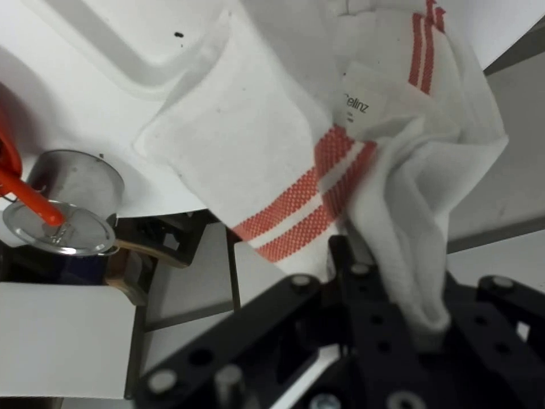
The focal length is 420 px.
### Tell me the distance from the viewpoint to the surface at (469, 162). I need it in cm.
From the lens, the surface at (469, 162) is about 15.5 cm away.

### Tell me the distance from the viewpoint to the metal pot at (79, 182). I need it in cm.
From the lens, the metal pot at (79, 182) is about 40.1 cm away.

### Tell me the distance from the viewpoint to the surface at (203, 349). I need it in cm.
From the lens, the surface at (203, 349) is about 9.2 cm away.

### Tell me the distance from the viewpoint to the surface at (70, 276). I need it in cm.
From the lens, the surface at (70, 276) is about 122.6 cm away.

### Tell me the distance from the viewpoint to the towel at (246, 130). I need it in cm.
From the lens, the towel at (246, 130) is about 15.7 cm away.

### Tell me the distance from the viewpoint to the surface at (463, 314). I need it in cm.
From the lens, the surface at (463, 314) is about 9.9 cm away.

